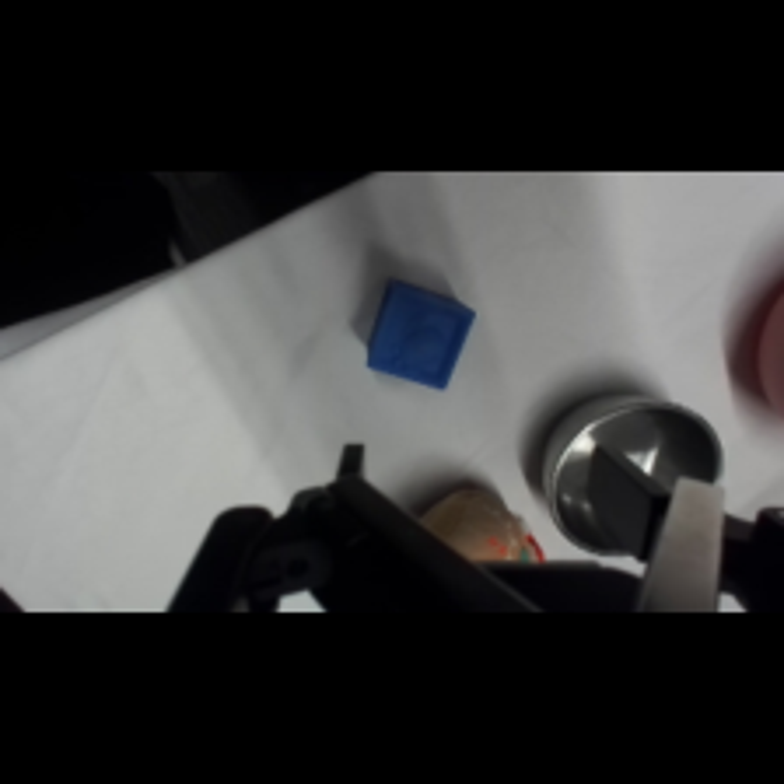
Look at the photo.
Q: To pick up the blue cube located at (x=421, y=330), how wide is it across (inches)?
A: 2.3 in
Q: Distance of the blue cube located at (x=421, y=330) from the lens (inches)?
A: 10.7 in
